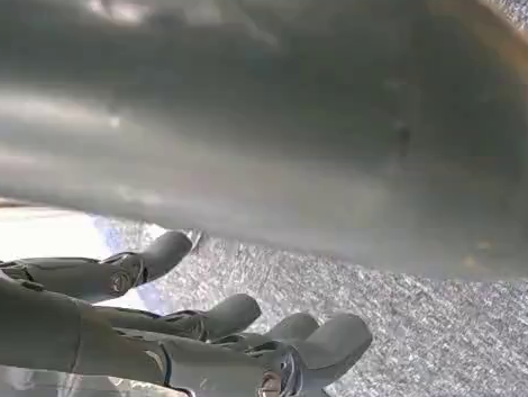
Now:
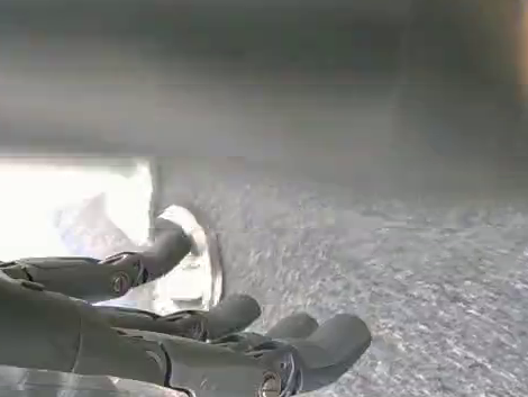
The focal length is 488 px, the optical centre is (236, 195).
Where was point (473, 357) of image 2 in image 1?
[420, 286]
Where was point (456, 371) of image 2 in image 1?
[405, 298]
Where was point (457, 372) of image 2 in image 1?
[406, 299]
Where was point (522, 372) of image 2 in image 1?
[459, 301]
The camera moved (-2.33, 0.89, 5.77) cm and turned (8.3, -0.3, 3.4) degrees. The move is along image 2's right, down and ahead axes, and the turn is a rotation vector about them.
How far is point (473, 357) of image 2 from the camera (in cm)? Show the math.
Match in image 1: (420, 286)
Lens distortion: small
Without the rotation = (420, 286) rotated by (-8.3, 0.3, -3.4) degrees = (437, 350)
Parallax in x = 437 − 473 = -36 px
Pixels from centre = 437 − 236 = 201 px
Depth = (focal length × move right − pixels from centre × move ahead) / parallax = (488 × (-2.33) − 201 × 5.77) / (-36) = (-1137.04 − 1159.77) / (-36) = -2296.81 / (-36) = 63.8 cm
